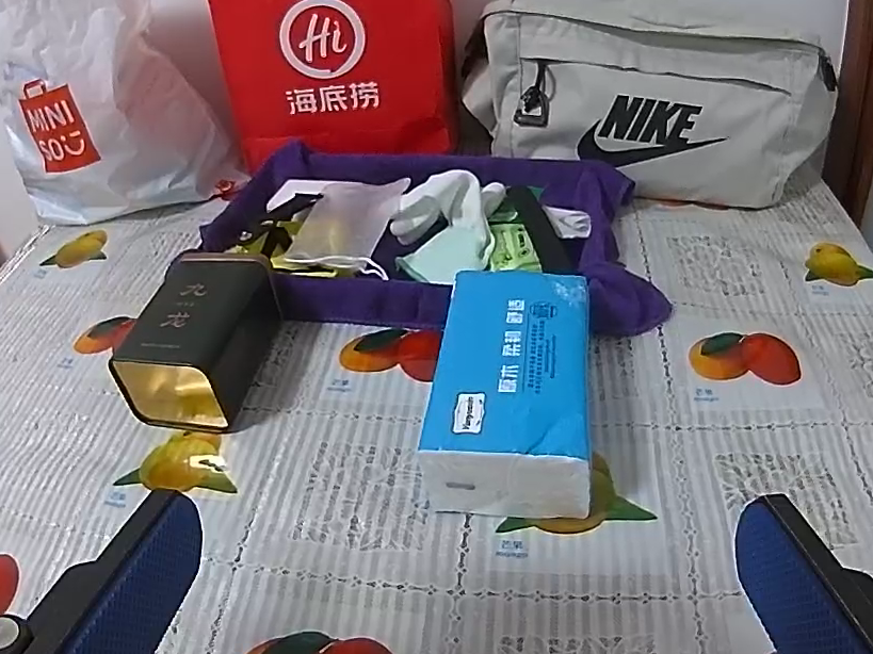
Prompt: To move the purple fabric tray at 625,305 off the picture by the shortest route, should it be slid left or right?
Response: right

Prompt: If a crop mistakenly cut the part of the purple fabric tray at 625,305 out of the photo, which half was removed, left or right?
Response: right

